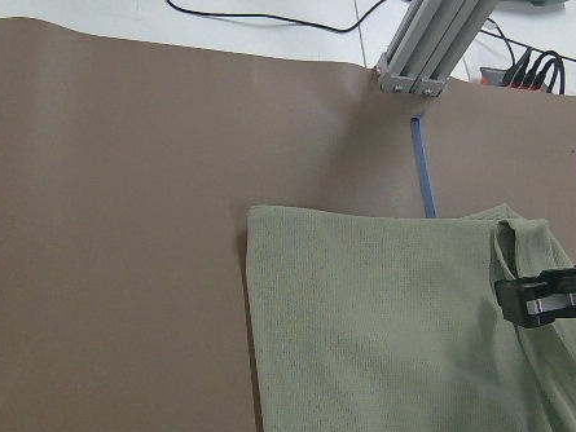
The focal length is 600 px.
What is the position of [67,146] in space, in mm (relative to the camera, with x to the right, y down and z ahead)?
(-173, -55, 493)

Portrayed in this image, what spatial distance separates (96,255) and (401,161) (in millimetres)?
283

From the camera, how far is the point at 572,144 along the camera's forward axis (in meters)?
0.631

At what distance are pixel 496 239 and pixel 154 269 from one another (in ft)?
0.973

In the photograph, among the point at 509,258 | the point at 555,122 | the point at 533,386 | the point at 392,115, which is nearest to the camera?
the point at 533,386

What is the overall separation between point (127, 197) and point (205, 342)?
0.431 ft

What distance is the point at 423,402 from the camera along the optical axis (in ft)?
1.492

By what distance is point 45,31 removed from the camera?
54.2 centimetres

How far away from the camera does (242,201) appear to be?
0.506 m

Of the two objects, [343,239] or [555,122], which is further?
[555,122]

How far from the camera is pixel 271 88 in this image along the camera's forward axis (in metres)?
0.570

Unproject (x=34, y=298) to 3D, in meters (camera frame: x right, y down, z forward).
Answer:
(-0.175, 0.057, 0.432)

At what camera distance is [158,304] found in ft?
1.470

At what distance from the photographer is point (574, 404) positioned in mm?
481

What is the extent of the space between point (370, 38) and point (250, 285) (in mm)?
454

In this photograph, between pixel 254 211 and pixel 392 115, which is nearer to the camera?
pixel 254 211

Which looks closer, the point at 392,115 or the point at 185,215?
the point at 185,215

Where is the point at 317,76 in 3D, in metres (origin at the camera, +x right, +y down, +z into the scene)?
(0.029, -0.136, 0.590)

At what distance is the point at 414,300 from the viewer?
0.496m

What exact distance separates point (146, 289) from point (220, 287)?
0.054 m

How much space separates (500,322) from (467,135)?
0.655 ft

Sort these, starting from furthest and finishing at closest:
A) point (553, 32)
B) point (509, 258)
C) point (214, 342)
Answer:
point (553, 32) > point (509, 258) > point (214, 342)

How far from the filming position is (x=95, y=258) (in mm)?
455
